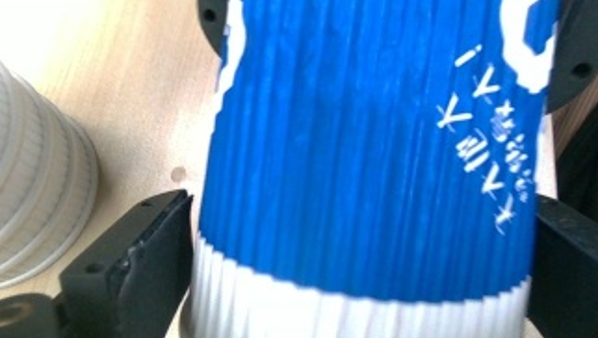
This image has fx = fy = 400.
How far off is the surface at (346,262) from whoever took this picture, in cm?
5.4 cm
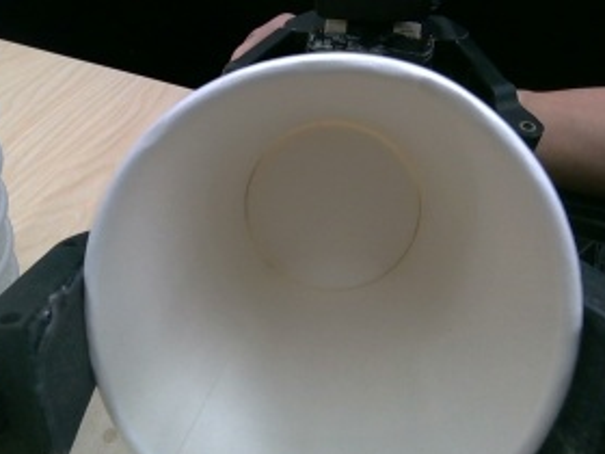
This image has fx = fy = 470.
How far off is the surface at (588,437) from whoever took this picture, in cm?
6.7 cm
